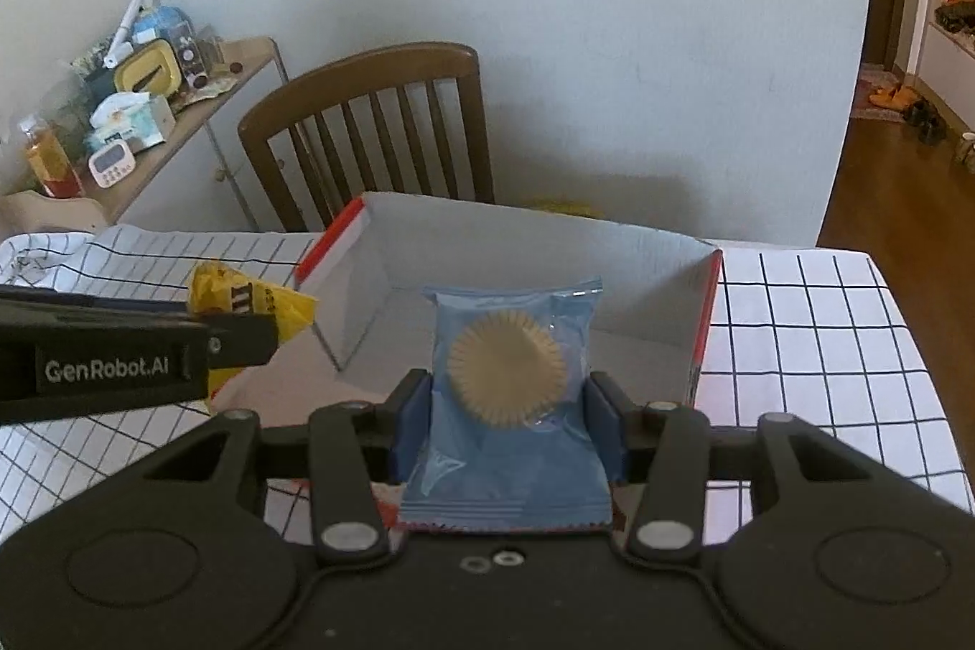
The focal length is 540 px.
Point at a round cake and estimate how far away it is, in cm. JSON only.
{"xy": [511, 394], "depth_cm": 12.7}
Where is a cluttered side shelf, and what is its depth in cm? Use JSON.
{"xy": [134, 114], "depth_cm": 71.9}
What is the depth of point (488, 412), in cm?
12.6
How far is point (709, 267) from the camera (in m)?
0.324
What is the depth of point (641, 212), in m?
1.265
